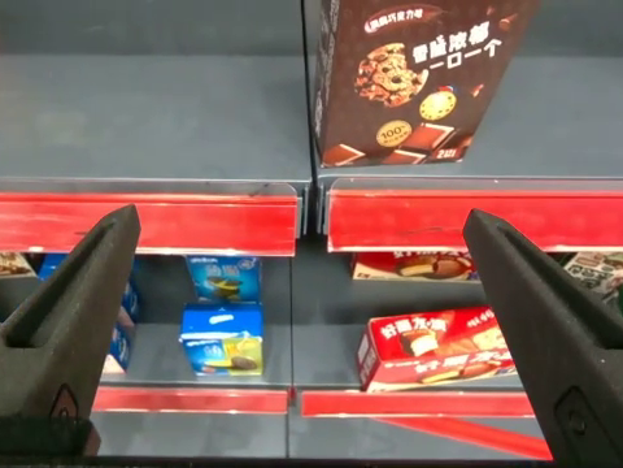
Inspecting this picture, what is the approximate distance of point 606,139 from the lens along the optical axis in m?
0.297

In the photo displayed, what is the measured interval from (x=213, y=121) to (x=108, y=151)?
76mm

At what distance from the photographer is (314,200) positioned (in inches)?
11.04

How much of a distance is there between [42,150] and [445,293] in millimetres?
591

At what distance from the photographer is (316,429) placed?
86.4 centimetres

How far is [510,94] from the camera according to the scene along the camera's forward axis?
321 millimetres

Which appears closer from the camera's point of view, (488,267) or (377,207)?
(488,267)

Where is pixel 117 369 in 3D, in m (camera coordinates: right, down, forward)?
(-0.261, 0.182, 0.547)

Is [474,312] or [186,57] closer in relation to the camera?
[186,57]

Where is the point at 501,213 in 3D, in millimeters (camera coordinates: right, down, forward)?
(117, -13, 273)

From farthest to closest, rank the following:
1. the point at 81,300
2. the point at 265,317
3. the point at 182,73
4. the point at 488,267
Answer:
the point at 265,317 > the point at 182,73 > the point at 488,267 > the point at 81,300

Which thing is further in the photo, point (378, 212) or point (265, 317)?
point (265, 317)

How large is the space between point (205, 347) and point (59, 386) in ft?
1.513

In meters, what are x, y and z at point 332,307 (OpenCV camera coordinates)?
(0.031, 0.113, 0.660)

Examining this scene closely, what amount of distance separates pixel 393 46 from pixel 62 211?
220 mm

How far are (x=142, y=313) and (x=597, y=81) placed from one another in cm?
59.2

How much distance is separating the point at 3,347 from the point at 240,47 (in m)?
0.343

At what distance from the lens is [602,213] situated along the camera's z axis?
27.8 cm

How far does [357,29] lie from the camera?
197 millimetres

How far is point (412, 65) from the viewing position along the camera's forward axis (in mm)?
215

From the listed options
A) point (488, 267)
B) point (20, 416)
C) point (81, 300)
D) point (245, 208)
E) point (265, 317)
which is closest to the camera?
point (20, 416)

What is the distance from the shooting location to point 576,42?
0.367 metres

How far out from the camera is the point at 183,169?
272 mm
